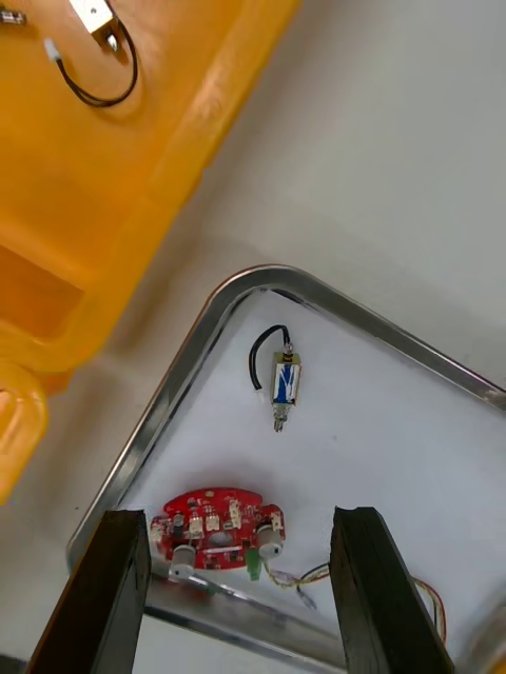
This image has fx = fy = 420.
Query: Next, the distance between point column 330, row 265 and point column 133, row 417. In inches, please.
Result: Around 6 inches.
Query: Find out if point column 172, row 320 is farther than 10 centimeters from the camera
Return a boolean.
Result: True
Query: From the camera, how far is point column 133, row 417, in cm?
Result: Looks like 27 centimeters.
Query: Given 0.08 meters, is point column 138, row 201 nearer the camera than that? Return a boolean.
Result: False
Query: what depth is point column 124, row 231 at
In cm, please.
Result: It's 17 centimeters away.
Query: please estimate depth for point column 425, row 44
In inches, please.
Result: Point column 425, row 44 sits about 8 inches away.
